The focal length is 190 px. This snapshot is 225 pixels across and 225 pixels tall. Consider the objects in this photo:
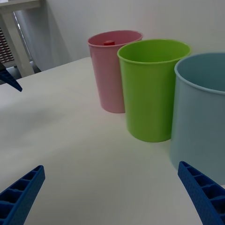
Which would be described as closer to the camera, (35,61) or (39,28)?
(39,28)

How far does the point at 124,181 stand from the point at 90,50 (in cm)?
36.6

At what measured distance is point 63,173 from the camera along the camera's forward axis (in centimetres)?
43.4

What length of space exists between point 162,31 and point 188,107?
1.338ft

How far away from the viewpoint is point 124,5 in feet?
2.36

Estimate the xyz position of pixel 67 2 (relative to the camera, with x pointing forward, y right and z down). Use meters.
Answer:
(1.123, -0.275, -0.672)

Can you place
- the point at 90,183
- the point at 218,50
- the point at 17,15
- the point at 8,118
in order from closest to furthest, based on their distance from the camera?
the point at 90,183 → the point at 218,50 → the point at 8,118 → the point at 17,15

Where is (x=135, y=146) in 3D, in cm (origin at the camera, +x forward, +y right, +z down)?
(48.0, 6.0, 8.9)

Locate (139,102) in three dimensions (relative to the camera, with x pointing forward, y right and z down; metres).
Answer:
(0.425, 0.063, -0.022)

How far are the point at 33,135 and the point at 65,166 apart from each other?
0.586 feet

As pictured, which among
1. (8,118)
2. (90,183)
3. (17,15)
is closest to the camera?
(90,183)

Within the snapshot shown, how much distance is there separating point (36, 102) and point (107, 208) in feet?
1.73

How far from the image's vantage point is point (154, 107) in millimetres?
421

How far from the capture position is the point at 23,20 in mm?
2442

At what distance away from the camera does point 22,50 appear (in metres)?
1.58

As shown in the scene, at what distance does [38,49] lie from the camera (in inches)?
95.67

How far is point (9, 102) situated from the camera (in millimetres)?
747

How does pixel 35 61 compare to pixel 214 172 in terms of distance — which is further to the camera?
pixel 35 61

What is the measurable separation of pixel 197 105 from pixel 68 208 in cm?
31.0

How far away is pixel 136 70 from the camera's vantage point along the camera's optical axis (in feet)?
1.24

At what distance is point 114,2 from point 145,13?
18.9cm

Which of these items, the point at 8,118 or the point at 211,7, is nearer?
the point at 211,7

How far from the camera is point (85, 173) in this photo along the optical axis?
428mm
